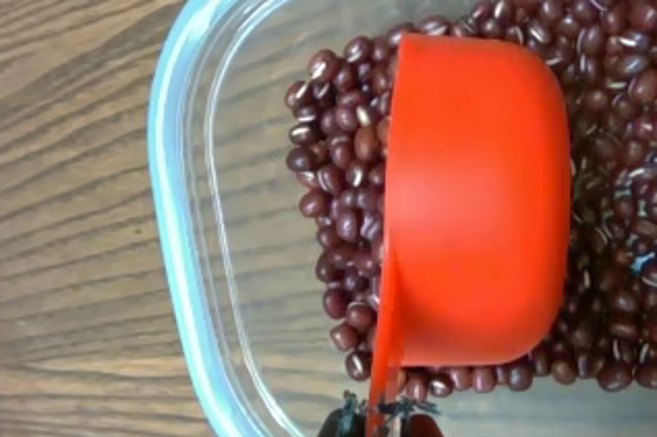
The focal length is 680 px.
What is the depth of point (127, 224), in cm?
24.0
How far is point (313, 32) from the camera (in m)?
0.20
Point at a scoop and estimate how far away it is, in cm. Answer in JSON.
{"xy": [479, 133], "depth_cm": 10.4}
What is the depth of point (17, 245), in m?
0.26
